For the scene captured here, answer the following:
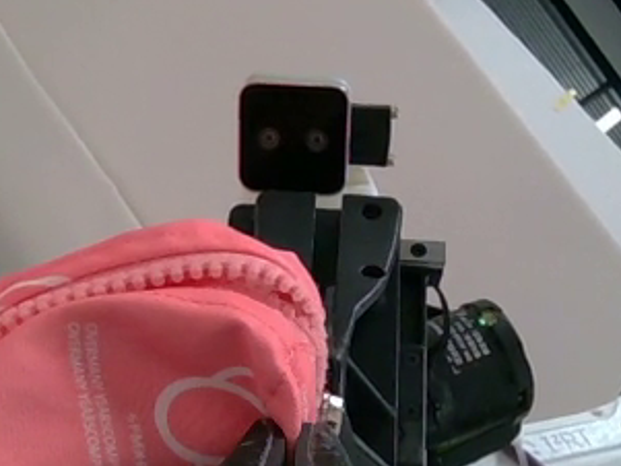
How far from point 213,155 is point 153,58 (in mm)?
117

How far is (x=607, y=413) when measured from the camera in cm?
45.1

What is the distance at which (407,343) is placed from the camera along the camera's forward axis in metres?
0.281

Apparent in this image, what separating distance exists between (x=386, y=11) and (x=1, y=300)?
2.392ft

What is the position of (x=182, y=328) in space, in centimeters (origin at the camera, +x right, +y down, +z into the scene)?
(-2.2, 1.7, 14.1)

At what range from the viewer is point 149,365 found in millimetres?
141

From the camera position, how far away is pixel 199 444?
0.458 ft

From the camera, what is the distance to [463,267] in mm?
807

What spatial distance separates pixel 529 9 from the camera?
13.321ft

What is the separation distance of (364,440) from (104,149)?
66.5 centimetres

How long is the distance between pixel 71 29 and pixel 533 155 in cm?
48.7

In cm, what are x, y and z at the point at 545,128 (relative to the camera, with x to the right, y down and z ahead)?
(59.1, -25.7, 207.2)

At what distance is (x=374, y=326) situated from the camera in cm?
27.1

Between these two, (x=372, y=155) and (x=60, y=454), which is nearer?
(x=60, y=454)

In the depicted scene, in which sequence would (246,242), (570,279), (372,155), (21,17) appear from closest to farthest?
(246,242) → (372,155) → (570,279) → (21,17)

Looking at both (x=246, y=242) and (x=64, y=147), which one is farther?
(x=64, y=147)

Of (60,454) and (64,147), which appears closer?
(60,454)

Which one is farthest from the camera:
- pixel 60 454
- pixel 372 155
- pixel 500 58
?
pixel 500 58

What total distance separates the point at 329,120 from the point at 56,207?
604mm

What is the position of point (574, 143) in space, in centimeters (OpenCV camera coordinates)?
(66.1, -22.1, 205.7)

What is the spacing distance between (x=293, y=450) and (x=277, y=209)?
0.167m

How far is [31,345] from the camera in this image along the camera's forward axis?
0.473 feet

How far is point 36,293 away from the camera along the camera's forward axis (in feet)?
0.504
